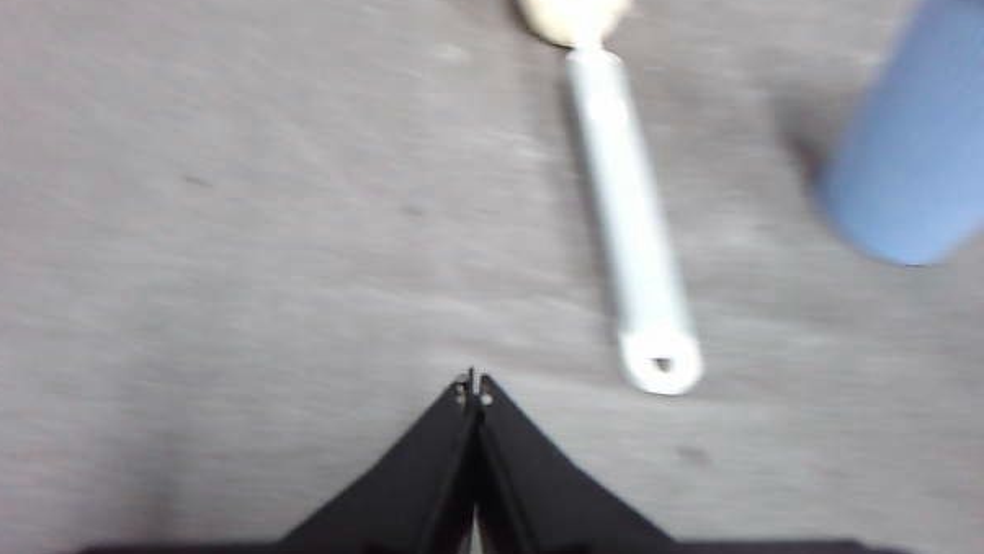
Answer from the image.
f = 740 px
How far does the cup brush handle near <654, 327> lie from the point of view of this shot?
About 23.0 cm
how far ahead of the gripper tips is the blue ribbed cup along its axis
About 16.7 cm
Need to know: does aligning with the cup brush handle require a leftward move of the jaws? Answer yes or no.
No
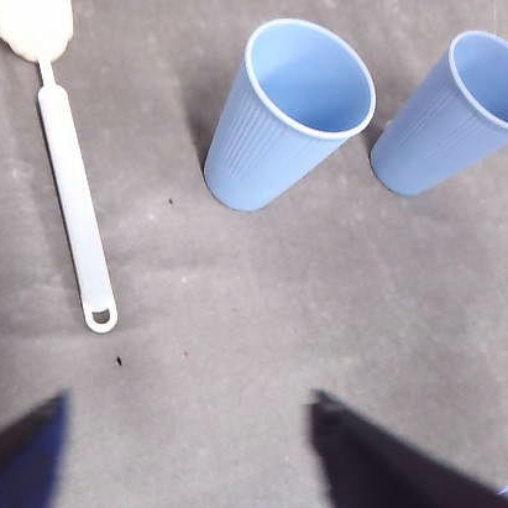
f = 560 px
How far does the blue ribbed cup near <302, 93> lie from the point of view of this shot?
About 37.1 cm
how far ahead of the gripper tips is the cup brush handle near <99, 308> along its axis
About 20.6 cm
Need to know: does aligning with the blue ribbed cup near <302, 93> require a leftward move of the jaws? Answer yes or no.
No
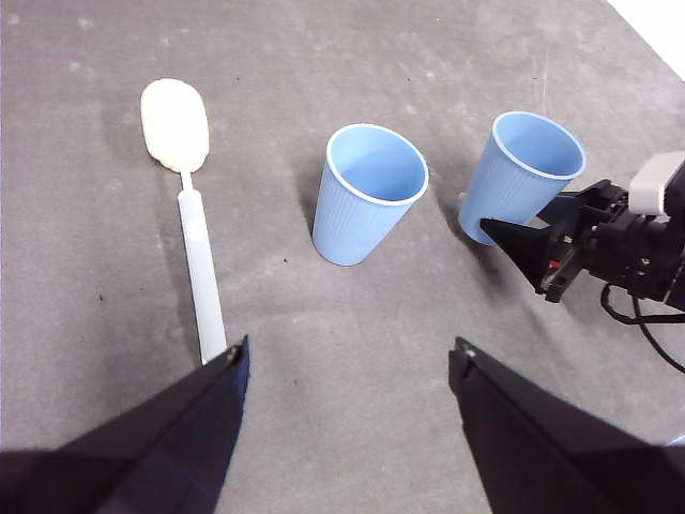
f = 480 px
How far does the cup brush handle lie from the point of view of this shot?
About 38.8 cm
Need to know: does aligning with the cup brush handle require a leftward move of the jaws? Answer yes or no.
Yes
